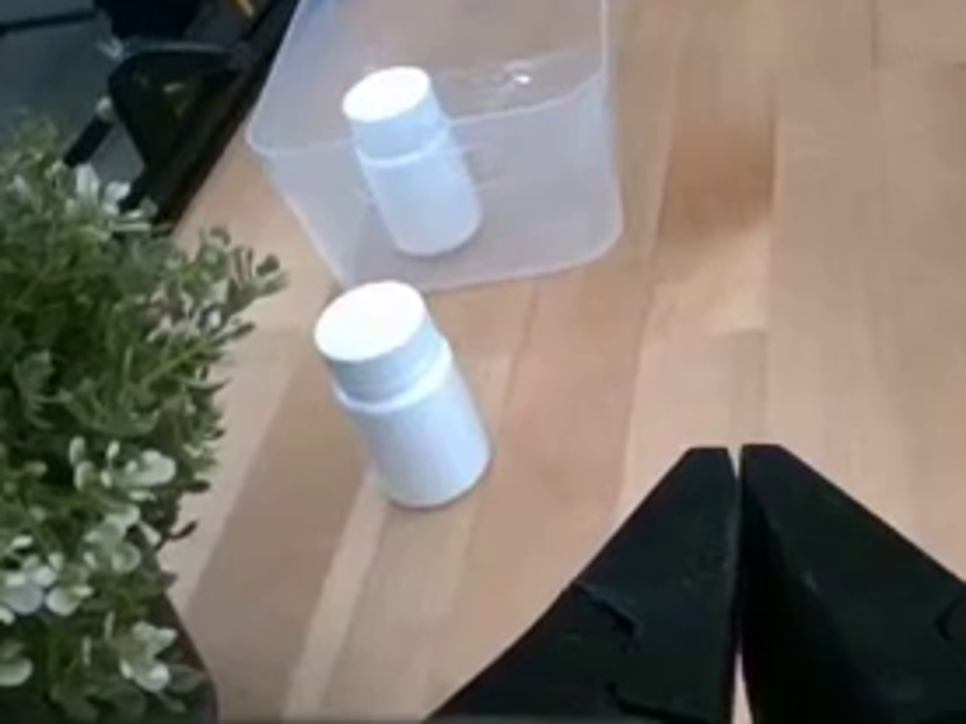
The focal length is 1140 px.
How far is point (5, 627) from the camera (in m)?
0.205
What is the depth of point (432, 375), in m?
0.360
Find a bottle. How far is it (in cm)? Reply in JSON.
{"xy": [393, 372], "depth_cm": 34.9}
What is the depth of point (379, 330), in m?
0.349
